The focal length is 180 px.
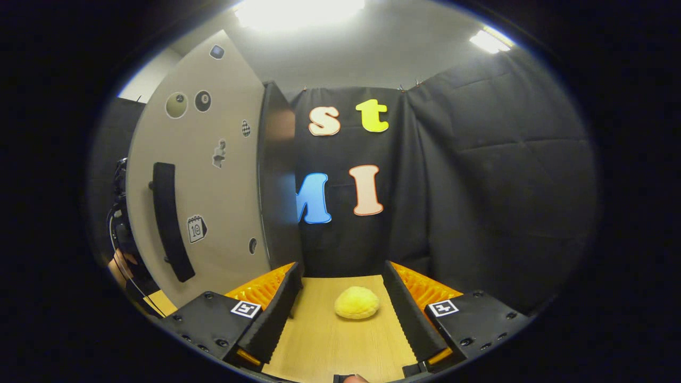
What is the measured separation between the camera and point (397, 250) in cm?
88.7

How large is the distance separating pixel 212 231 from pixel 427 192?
2.964 feet

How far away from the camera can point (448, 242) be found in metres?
0.674

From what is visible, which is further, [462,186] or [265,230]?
[462,186]

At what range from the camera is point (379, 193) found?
2.964ft

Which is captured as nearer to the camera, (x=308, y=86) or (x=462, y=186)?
(x=462, y=186)

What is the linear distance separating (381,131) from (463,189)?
592 millimetres

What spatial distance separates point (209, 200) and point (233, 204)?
0.226ft

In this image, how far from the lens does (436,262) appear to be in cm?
72.0

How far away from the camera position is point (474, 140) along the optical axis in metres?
0.536

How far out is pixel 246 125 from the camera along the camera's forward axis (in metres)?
0.323

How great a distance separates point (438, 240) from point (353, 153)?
69.0 cm

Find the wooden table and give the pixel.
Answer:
(329, 340)

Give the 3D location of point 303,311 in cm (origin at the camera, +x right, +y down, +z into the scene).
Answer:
(-14.8, 51.0, 50.7)

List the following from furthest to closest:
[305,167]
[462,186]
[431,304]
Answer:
1. [305,167]
2. [462,186]
3. [431,304]

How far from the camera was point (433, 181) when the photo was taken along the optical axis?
77.2cm

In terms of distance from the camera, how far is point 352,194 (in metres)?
0.900

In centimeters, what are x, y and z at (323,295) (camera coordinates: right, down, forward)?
(-7.9, 50.3, 63.6)
